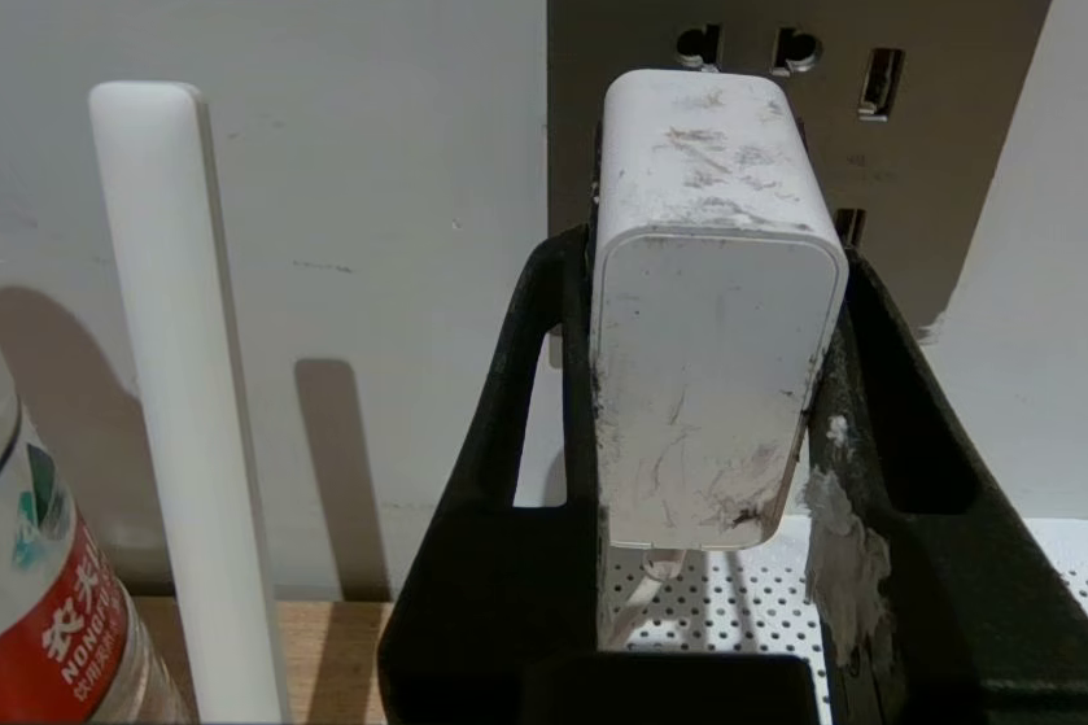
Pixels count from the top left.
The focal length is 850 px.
With the camera at the origin and axes x right, y down, z forward, what are the coordinates of the wall socket in mm?

(51, -51, 153)

Taking the camera as the origin, where is the adapter? Express it as x, y, z in mm along x right, y down, z forward.

(10, 3, 100)

